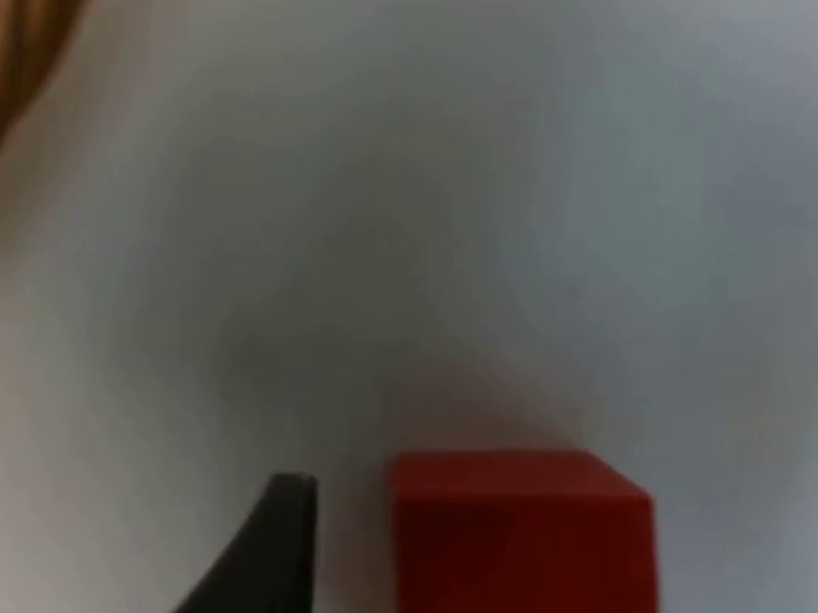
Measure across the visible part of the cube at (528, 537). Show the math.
True size ≈ 5.0 cm
Edge pixels: (393, 537), (654, 537)
Size in pixels = 654 − 393 = 261 px
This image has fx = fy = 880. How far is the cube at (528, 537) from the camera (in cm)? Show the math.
Depth = focal length × true size ÷ size in pixels = 880 × 5.0 ÷ 261 = 16.9 cm
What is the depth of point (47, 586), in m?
0.23
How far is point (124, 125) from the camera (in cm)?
23.1
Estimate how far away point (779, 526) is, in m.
0.22
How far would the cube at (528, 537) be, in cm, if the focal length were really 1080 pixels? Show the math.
Depth = focal length × true size ÷ size in pixels = 1080 × 5.0 ÷ 261 = 20.7 cm
